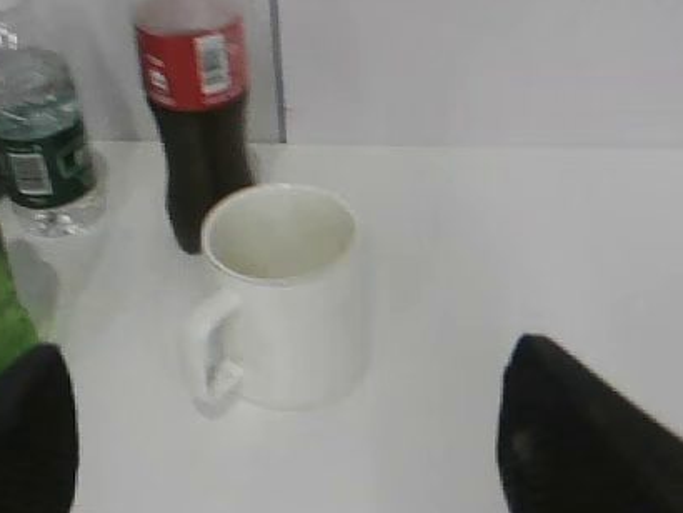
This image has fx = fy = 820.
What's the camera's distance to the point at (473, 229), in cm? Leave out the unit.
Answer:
50.2
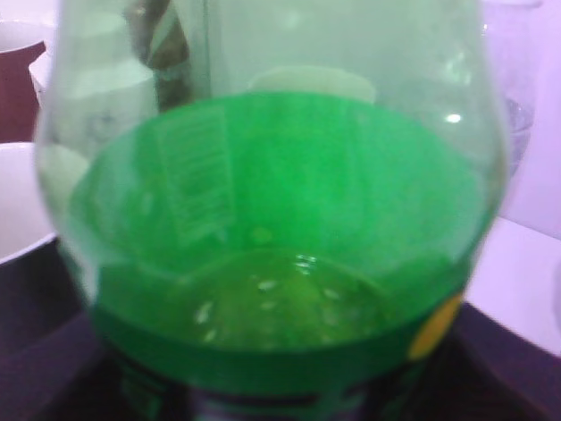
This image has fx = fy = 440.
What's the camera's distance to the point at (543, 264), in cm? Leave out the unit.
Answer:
25.8
